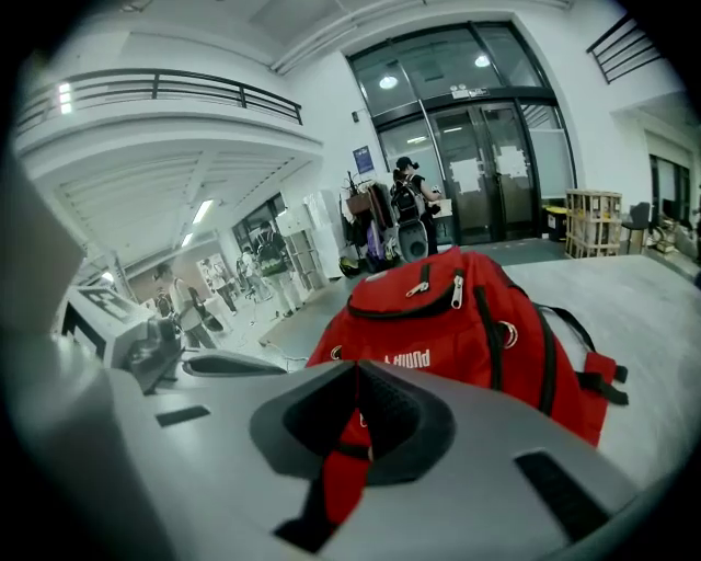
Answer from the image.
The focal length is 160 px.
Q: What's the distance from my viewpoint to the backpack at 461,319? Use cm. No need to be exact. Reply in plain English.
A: Looking through the camera, the backpack at 461,319 is about 18 cm away.
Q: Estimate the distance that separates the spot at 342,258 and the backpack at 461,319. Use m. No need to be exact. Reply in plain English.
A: The distance separating the spot at 342,258 and the backpack at 461,319 is roughly 2.89 m.
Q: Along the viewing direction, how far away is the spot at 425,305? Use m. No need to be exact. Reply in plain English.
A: Seen from the camera, the spot at 425,305 lies at a depth of 0.22 m.
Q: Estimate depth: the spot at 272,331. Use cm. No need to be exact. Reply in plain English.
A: Relative to the camera, the spot at 272,331 sits at a depth of 230 cm.
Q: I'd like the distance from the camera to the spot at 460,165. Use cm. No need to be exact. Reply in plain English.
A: The spot at 460,165 has a depth from the camera of 219 cm.
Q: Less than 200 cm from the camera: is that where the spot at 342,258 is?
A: no
